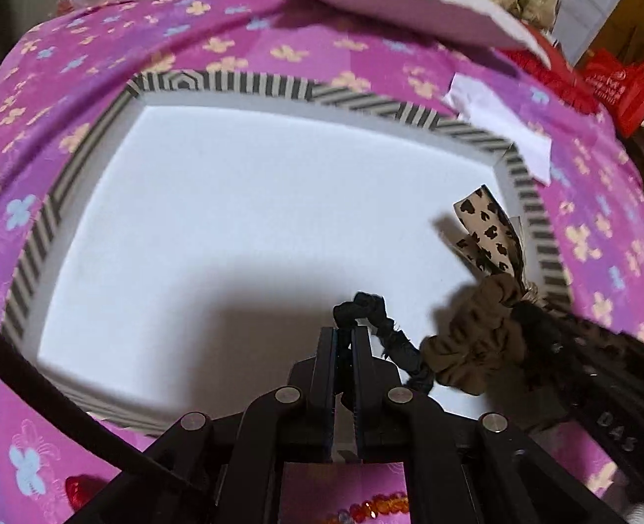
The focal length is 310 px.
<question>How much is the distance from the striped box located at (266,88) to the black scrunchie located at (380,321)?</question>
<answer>around 7.2 inches</answer>
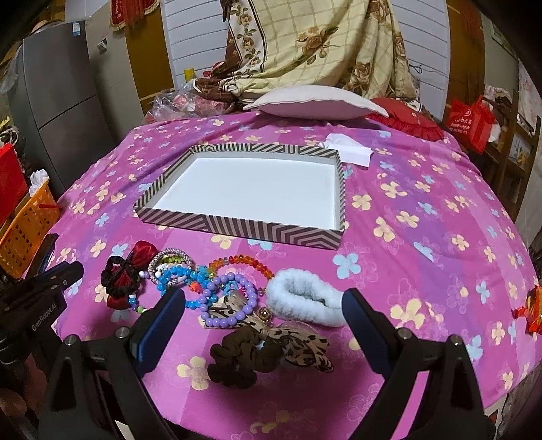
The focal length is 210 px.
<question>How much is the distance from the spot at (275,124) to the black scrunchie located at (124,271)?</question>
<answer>around 22.9 inches</answer>
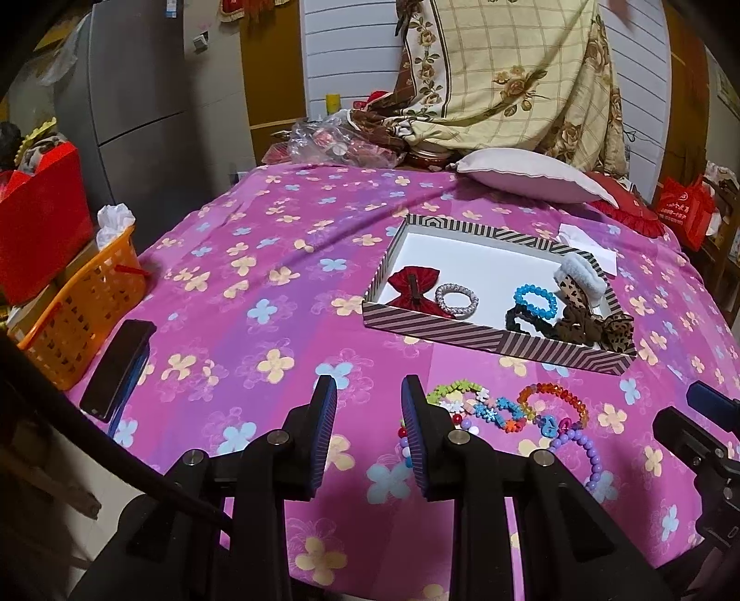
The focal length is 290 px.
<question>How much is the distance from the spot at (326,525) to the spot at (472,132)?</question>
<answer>around 43.1 inches</answer>
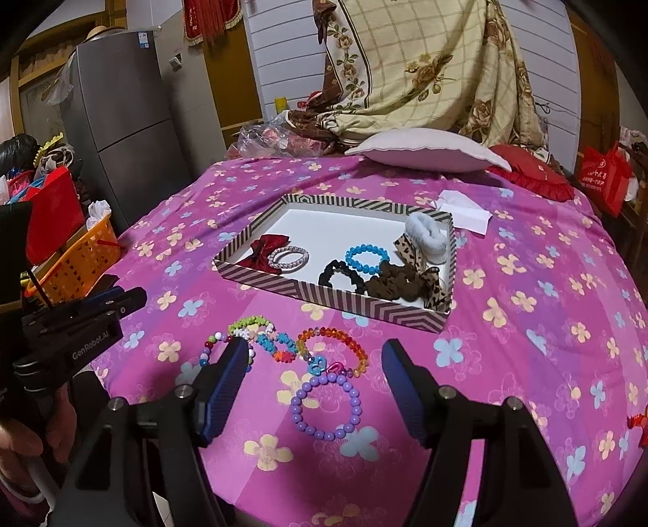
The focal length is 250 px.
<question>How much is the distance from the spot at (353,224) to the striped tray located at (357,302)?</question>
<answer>around 8.1 inches</answer>
